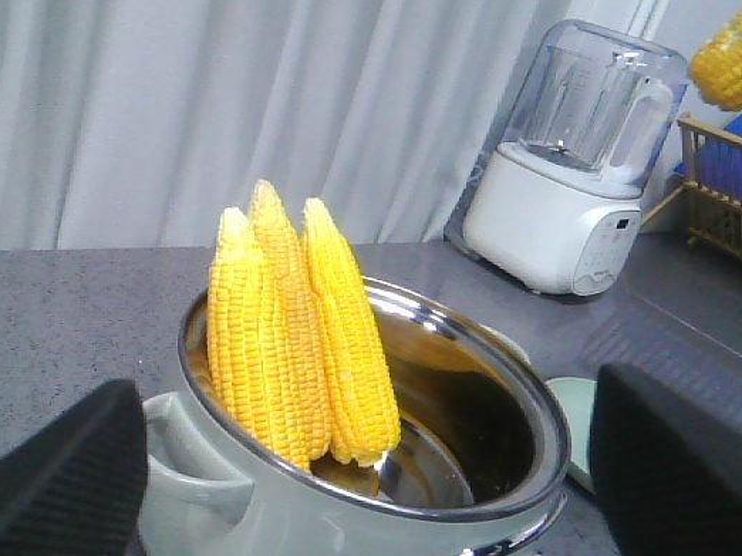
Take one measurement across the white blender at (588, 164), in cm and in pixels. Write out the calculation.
True size ≈ 20.5 cm
Edge pixels: (507, 132), (643, 186)
Size in pixels = √((643 - 507)² + (186 - 132)²) = 146 px
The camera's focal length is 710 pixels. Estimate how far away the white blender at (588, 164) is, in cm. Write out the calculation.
Distance from the camera = focal length · true size / size in pixels = 710 · 20.5 / 146 = 99.7 cm
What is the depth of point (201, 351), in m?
0.390
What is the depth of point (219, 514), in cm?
32.3
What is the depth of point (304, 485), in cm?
31.1
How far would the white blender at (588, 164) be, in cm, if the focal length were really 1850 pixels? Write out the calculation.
Distance from the camera = focal length · true size / size in pixels = 1850 · 20.5 / 146 = 259.8 cm
